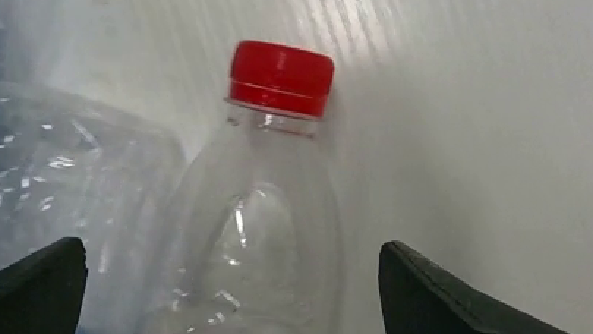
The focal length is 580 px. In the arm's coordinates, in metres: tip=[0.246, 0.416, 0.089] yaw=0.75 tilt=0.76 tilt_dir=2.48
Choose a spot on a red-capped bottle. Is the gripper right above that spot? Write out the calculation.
Red-capped bottle: pixel (254, 271)
Where the gripper would land: (248, 228)
Error right in the picture ≈ 0.003 m
Error up in the picture ≈ -0.012 m
Picture right, in the arm's axes = (cos(yaw), sin(yaw)) = (cos(0.75), sin(0.75)) = (0.732, 0.682)
Picture up, in the arm's axes = (-sin(yaw), cos(yaw)) = (-0.682, 0.732)
Move = error right × picture right + error up × picture up = 0.003 × (0.732, 0.682) + (-0.012) × (-0.682, 0.732) = (0.010, -0.007) m
Target = tip + move = (0.246, 0.416) + (0.010, -0.007) = (0.256, 0.409) m
Distance to move = √(0.010² + (-0.007)²) = 0.012 m
Lined up (within 0.02 m)? 0.012 < 0.02, so yes
